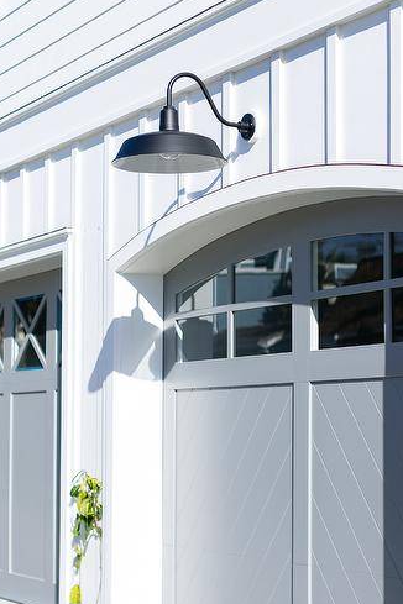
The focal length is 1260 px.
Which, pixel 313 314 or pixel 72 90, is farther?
pixel 72 90

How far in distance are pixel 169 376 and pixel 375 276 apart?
193cm

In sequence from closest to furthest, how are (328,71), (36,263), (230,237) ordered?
1. (328,71)
2. (230,237)
3. (36,263)

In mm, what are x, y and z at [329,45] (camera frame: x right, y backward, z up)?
(570, -5600, 1146)

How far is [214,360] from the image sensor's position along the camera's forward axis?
22.6 feet

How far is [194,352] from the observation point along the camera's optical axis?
7106 mm

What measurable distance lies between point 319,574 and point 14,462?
146 inches

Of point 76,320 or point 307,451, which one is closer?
point 307,451

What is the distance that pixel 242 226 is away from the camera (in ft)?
21.9

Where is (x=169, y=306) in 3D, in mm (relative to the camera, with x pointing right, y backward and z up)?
(-183, -7329, -29)

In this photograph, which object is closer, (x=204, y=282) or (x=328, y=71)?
(x=328, y=71)

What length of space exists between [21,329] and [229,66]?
138 inches

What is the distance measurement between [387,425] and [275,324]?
1.06 metres

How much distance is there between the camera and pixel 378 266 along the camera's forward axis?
567cm

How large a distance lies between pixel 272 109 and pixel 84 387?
237cm

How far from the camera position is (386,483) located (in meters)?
5.53

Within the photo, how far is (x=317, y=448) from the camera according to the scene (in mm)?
6007

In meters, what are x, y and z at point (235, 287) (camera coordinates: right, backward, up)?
(0.18, -6.77, 0.08)

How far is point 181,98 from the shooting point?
6801mm

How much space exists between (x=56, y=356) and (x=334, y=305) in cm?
306

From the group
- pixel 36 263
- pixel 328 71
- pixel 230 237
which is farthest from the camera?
pixel 36 263

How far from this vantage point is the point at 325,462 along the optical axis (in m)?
5.93

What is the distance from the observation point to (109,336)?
7333 mm
